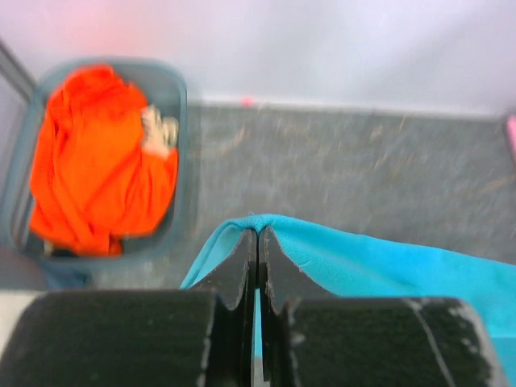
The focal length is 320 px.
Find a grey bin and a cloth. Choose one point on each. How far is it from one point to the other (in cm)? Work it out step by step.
Grey bin: at (164, 88), depth ≈ 56.9 cm
Cloth: at (101, 191), depth ≈ 46.6 cm
Difference in the image plane ≈ 19.8 cm
Depth difference = 56.9 − 46.6 = 10.3 cm
Straight-line distance = √(difference in the image plane² + depth difference²) = √(19.8² + 10.3²) = 22.3 cm
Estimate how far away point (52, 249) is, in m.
0.461
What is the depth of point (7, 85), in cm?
54.6
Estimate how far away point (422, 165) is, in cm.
61.5
